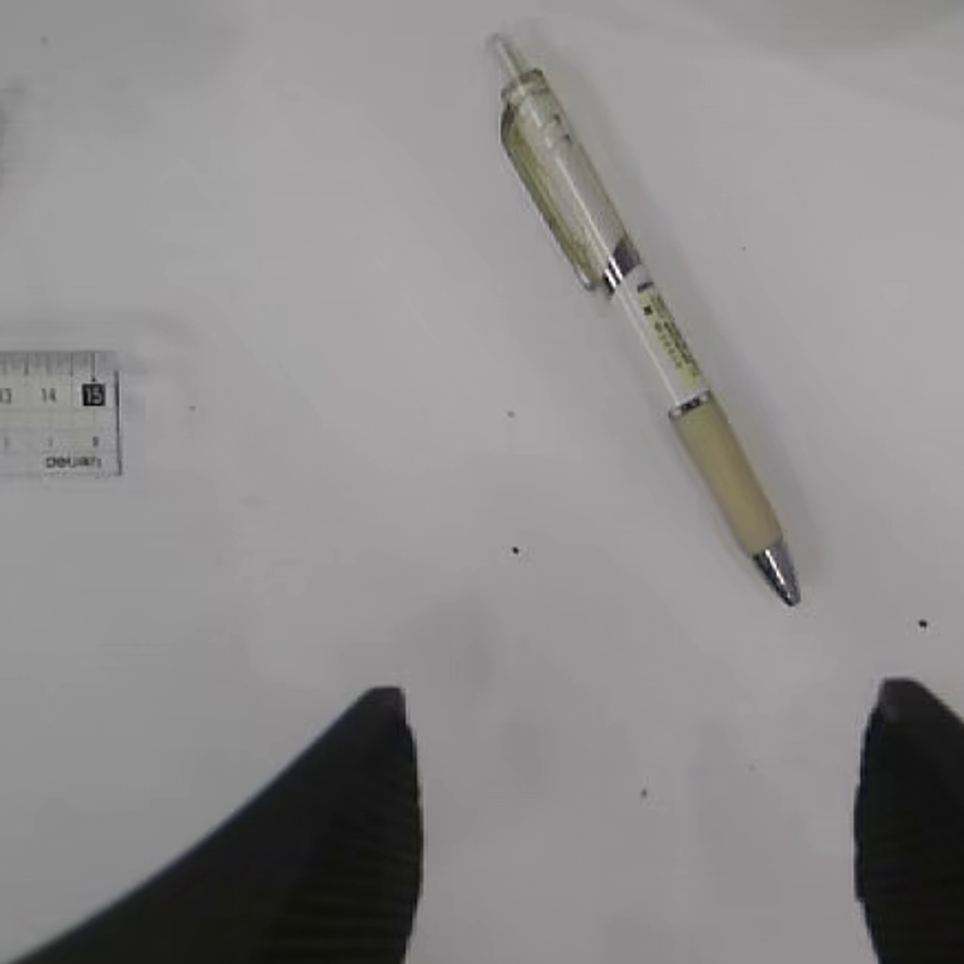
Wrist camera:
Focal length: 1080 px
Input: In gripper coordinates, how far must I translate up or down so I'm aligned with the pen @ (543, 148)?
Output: Up: 4.2 cm
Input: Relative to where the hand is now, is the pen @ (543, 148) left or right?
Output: Left
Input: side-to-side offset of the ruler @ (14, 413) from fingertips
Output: Left: 14.4 cm
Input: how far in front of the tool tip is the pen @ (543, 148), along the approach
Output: 15.7 cm
